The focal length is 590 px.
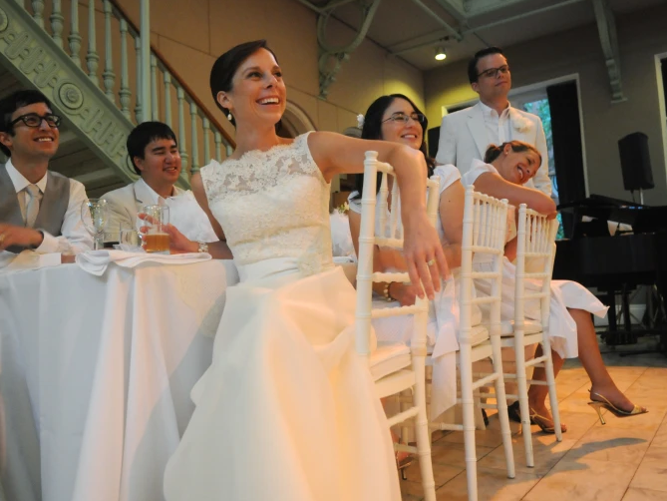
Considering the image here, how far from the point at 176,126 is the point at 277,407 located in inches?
197

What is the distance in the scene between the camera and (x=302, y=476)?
3.54 ft

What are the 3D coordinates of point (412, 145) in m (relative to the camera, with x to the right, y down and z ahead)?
(0.30, -0.40, 2.26)

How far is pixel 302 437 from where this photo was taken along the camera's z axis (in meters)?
1.16

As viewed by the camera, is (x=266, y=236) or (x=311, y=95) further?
(x=311, y=95)

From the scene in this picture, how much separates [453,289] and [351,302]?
62 cm

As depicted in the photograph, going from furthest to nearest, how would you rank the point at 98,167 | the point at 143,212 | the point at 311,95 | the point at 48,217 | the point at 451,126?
the point at 311,95 → the point at 98,167 → the point at 451,126 → the point at 48,217 → the point at 143,212

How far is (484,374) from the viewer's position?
2.29 metres

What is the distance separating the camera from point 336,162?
161 cm

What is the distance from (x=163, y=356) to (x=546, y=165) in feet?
8.50

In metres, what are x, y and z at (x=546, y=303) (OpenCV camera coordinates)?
(0.87, 0.22, 2.43)

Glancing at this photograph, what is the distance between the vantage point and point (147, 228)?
62.0 inches

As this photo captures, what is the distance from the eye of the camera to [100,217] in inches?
66.5

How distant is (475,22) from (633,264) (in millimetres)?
4624

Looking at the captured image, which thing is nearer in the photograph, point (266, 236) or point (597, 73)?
point (266, 236)

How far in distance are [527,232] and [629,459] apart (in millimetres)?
909

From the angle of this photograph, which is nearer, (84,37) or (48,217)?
(48,217)

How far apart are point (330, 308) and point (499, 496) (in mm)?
930

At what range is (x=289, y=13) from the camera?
690cm

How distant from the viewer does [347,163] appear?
159 cm

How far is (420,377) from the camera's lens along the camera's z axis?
1.61 metres

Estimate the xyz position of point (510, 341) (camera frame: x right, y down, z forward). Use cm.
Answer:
(68, 35, 228)

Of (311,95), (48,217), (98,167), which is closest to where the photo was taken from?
(48,217)
